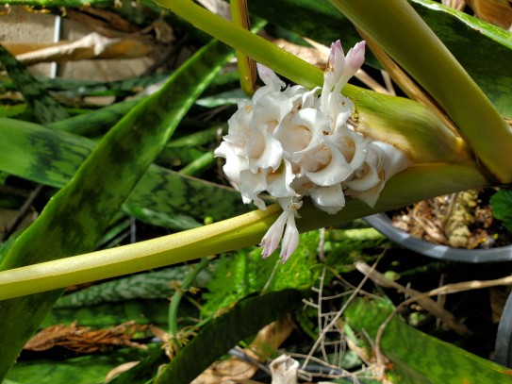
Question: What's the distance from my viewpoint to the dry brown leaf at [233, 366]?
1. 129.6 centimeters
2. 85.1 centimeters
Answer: 2

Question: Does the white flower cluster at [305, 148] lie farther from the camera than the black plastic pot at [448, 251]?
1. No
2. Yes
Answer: 1

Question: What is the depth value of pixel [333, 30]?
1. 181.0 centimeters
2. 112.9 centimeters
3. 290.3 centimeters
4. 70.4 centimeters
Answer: 4

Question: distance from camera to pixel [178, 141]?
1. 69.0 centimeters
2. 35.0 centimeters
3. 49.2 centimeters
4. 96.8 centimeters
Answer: 4

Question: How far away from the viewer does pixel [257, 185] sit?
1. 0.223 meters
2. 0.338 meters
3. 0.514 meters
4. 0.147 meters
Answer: 3

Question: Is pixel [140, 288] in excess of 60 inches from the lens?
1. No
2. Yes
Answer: 1

